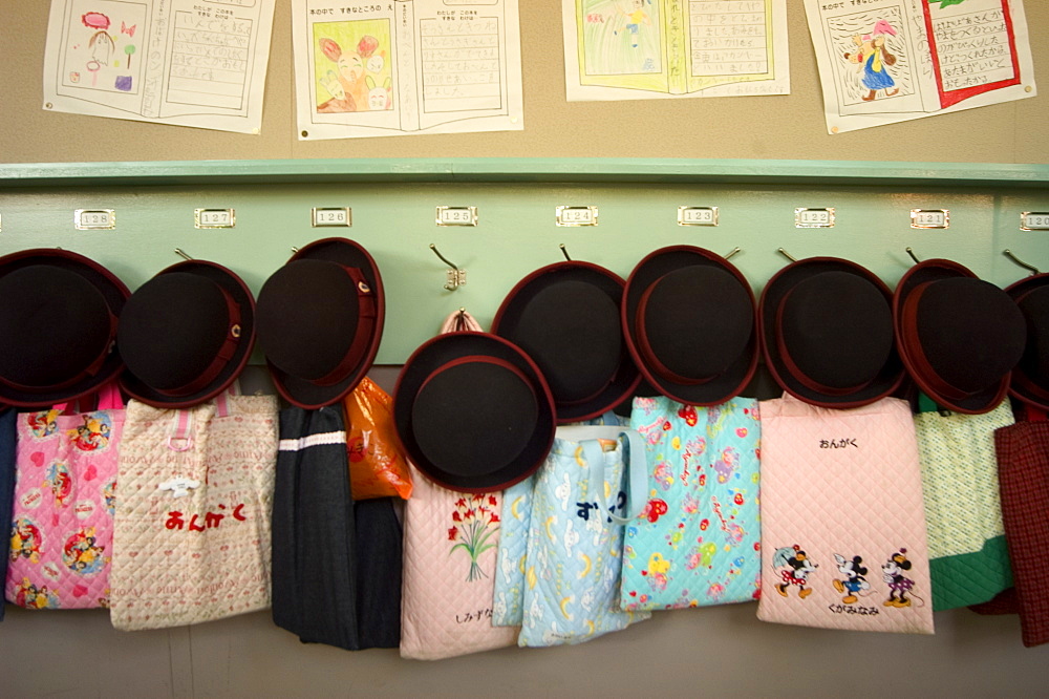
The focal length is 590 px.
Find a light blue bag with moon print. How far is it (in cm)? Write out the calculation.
Pixel: (580, 535)
Edges: (559, 644), (603, 428)
Span in the image = √((603 - 559)² + (644 - 428)²) = 220 px
True span ≈ 35.4 cm
Depth = focal length · true span / span in the image = 590 · 35.4 / 220 = 94.9 cm
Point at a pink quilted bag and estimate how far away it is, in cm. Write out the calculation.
Pixel: (448, 566)
Edges: (448, 657), (457, 314)
Span in the image = √((457 - 448)² + (657 - 314)²) = 343 px
True span ≈ 56.5 cm
Depth = focal length · true span / span in the image = 590 · 56.5 / 343 = 97.2 cm
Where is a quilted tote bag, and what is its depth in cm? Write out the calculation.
Pixel: (330, 542)
Edges: (299, 407), (356, 649)
Span in the image = √((356 - 299)² + (649 - 407)²) = 249 px
True span ≈ 40.4 cm
Depth = focal length · true span / span in the image = 590 · 40.4 / 249 = 95.7 cm
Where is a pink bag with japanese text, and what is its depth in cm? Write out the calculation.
Pixel: (194, 511)
Edges: (165, 627), (223, 394)
Span in the image = √((223 - 165)² + (627 - 394)²) = 240 px
True span ≈ 39.0 cm
Depth = focal length · true span / span in the image = 590 · 39.0 / 240 = 95.9 cm
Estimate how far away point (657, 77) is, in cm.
110.2
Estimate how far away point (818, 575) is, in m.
1.00
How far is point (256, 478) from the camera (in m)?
1.00
